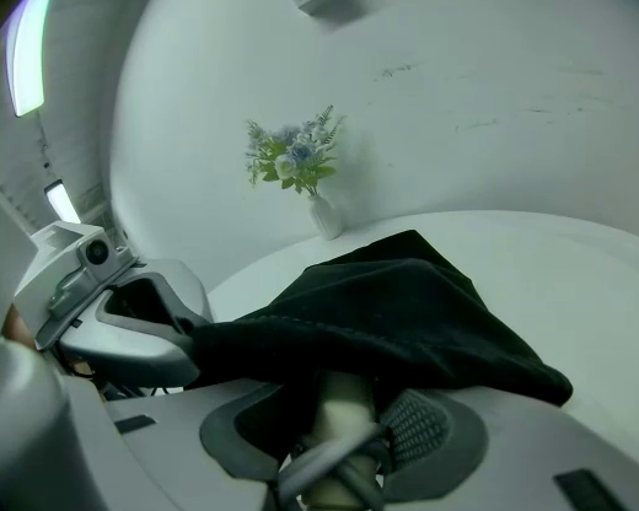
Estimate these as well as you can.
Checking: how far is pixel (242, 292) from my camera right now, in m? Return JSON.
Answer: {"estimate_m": 0.546}
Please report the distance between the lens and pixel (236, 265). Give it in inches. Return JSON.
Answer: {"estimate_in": 37.0}
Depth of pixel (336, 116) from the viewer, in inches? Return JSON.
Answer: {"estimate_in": 15.2}
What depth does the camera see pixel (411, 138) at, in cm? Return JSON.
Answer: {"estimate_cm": 34.2}
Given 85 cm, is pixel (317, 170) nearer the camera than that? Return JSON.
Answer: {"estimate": true}
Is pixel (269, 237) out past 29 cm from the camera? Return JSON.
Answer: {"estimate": true}
